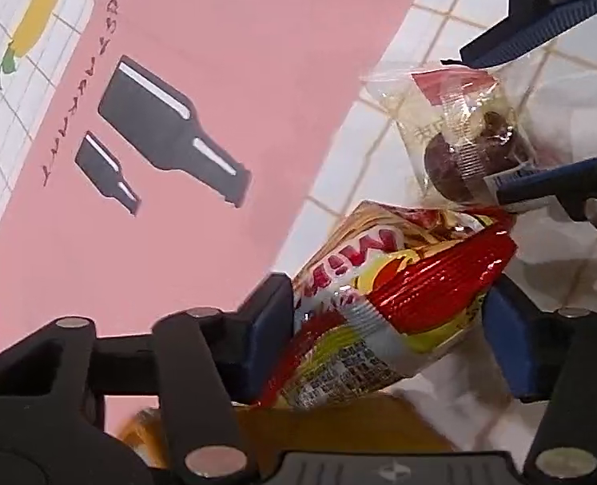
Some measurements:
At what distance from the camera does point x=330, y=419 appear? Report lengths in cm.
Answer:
Somewhere near 17.6 centimeters.
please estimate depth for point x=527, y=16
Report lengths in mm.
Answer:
The camera is 131 millimeters from point x=527, y=16.
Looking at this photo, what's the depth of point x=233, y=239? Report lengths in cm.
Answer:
Its depth is about 28.7 centimeters.
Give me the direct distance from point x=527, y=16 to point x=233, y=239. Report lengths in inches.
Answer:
Close to 7.4 inches.
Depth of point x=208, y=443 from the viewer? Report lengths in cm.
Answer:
7.0 centimeters or so.
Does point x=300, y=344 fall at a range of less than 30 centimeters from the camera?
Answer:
Yes.
